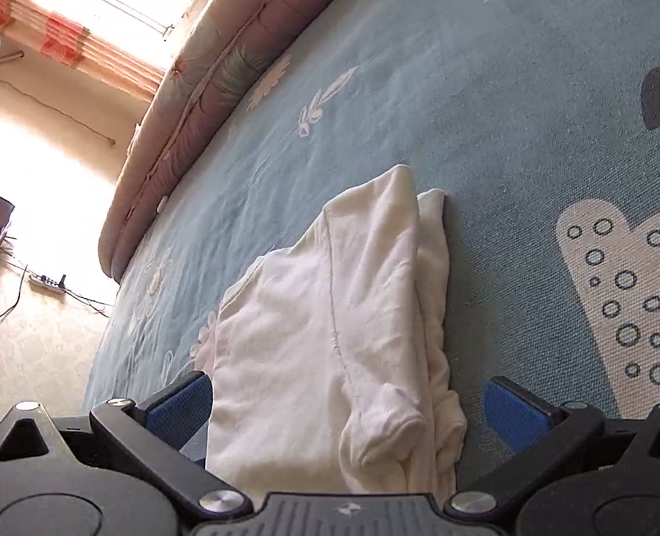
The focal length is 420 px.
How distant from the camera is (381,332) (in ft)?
0.608

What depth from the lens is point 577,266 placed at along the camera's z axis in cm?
15.8

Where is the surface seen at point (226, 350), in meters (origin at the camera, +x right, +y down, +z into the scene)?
(-0.083, 0.066, 0.332)

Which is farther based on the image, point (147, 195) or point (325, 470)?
point (147, 195)

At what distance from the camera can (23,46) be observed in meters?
2.164

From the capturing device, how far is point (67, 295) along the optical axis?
1878 millimetres

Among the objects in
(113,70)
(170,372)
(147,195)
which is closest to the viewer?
(170,372)

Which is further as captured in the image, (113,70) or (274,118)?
(113,70)

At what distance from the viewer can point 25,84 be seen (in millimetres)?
2181

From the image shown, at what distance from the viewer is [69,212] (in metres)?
2.097

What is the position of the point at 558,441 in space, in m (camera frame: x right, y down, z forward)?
(0.044, 0.034, 0.070)

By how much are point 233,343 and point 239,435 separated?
8.1 centimetres

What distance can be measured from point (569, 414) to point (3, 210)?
237.6 cm

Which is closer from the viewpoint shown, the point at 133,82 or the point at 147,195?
the point at 147,195

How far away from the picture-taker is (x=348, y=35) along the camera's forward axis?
0.547 meters

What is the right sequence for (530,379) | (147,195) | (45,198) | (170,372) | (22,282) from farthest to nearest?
(45,198), (22,282), (147,195), (170,372), (530,379)

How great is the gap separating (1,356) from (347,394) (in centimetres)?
203.8

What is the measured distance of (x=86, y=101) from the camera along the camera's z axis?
2.461 meters

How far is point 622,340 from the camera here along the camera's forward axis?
13.0 cm

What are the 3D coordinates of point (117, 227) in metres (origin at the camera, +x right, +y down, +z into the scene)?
(-0.778, -0.150, 1.428)

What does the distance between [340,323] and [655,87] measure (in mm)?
201

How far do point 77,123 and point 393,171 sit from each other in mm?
2930
